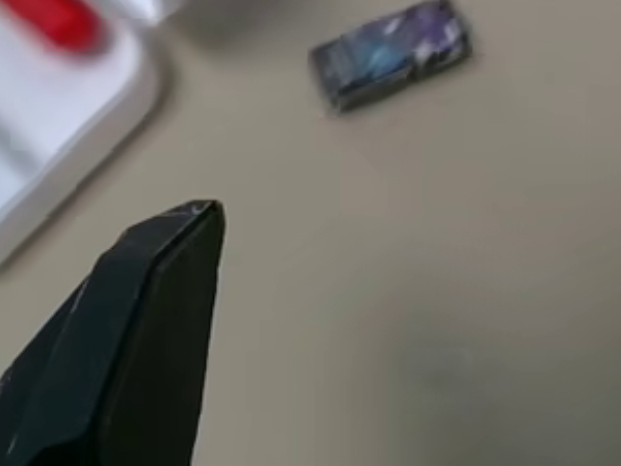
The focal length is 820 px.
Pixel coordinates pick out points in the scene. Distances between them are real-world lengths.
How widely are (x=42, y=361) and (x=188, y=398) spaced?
2.6 cm

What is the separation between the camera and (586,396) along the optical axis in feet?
0.665

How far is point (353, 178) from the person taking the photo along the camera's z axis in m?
0.221

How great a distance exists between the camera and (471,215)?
21.6cm

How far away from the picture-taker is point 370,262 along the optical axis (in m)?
0.215

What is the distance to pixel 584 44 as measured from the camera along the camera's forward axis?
0.733ft

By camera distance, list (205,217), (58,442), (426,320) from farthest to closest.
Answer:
(426,320), (205,217), (58,442)

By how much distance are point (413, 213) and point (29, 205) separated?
0.101 meters

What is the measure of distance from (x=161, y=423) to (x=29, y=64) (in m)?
0.161

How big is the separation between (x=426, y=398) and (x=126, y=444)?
13.2 centimetres

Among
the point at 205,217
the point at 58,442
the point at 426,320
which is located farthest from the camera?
the point at 426,320

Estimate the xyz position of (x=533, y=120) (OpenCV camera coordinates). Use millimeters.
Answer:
(62, -31, 220)

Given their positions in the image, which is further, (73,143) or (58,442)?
(73,143)

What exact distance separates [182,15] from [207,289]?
143 mm

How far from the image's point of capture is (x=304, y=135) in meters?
0.225

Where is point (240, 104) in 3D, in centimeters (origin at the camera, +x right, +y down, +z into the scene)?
(-1.9, -3.6, 22.8)

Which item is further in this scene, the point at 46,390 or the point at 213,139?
the point at 213,139

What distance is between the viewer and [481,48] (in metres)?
0.226

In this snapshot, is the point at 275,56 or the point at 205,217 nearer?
the point at 205,217

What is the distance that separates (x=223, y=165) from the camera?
22.4 centimetres

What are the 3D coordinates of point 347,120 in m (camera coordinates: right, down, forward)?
(0.010, -0.031, 0.225)

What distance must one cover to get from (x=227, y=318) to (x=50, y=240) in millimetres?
53

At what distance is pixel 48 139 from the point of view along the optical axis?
0.736 feet
